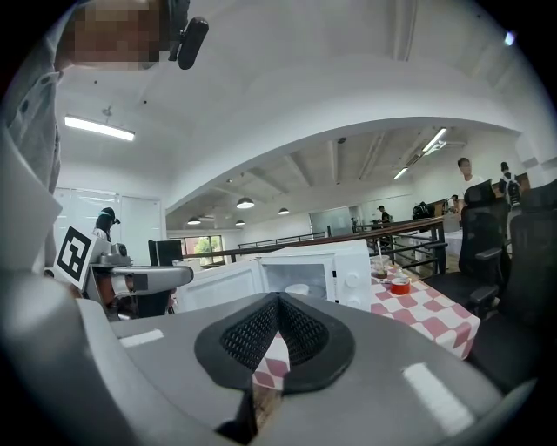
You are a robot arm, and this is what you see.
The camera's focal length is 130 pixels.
what is distance of the point at (x=372, y=162) to the camera
4.00 m
Which is the more distant of the point at (x=353, y=165) and the point at (x=331, y=147)?
the point at (x=353, y=165)
Give me the range from the camera to the point at (x=347, y=267).
0.33 m
Along the viewing direction, how far away is the point at (x=281, y=230)?
5.88 m
